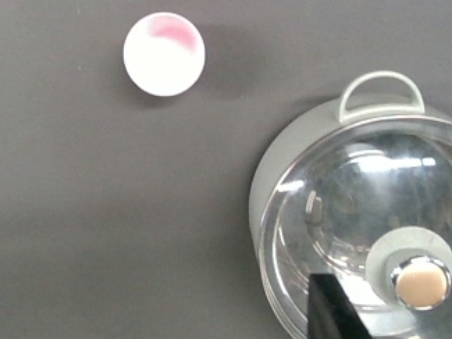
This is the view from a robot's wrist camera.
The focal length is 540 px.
the pink cup seen at (164, 54) broader than 4 cm
True or false? -> true
What's the distance to the pink cup seen at (164, 54) from the camera position? In cm, please. No need to be exact. Digits only. -> 54
Measure how far the pink cup seen at (164, 54) and the pale-green pot seen at (394, 239) are from each other. In cm, please. No need to be exact. Digits only. -> 27
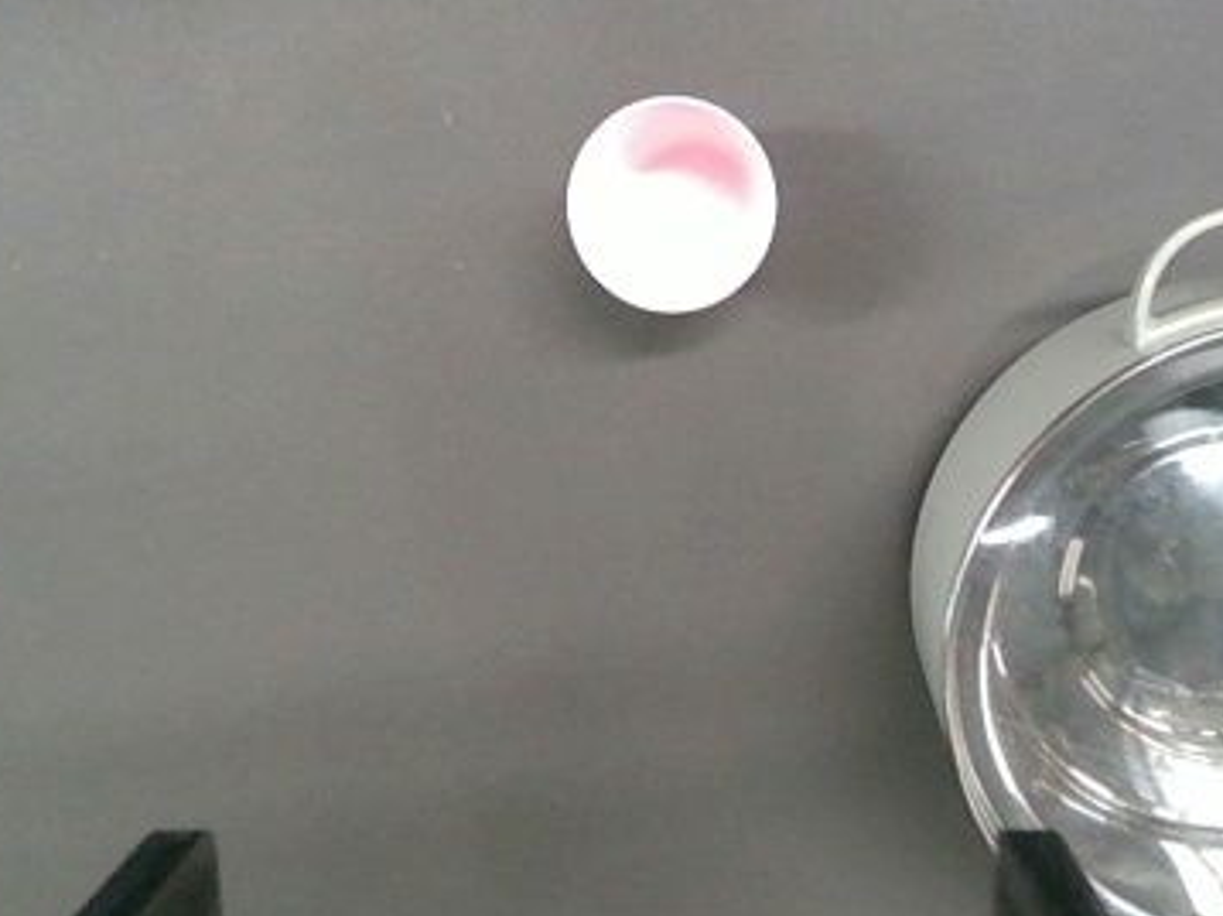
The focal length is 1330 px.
the cup seen at (667, 199) broader than 4.2 cm
True or false? -> true
What's the distance to the cup seen at (667, 199) from the camera position? In cm, please. No need to be exact. Digits only. -> 52
